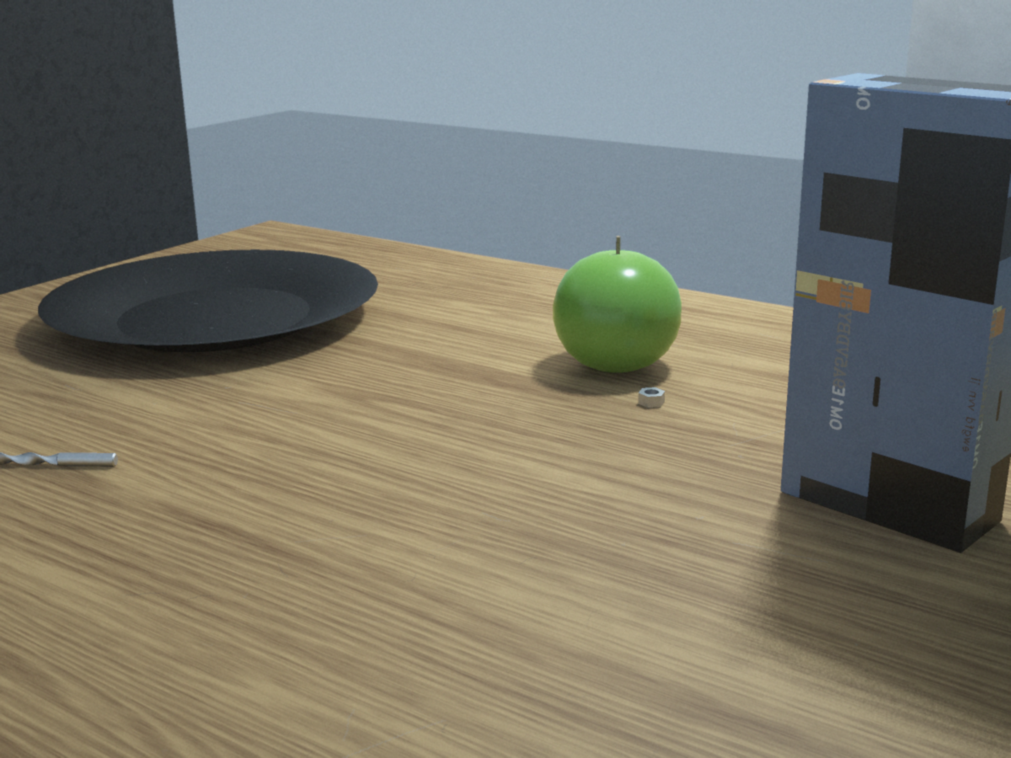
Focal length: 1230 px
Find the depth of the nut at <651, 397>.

66.5 cm

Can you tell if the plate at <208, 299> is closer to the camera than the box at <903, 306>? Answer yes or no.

no

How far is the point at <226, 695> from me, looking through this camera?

42.6 cm

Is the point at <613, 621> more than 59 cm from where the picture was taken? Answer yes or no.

no

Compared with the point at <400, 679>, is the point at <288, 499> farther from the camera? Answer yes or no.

yes

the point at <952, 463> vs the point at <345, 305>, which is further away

the point at <345, 305>

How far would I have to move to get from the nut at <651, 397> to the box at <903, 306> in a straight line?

19.0 cm

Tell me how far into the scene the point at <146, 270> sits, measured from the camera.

88.9 cm

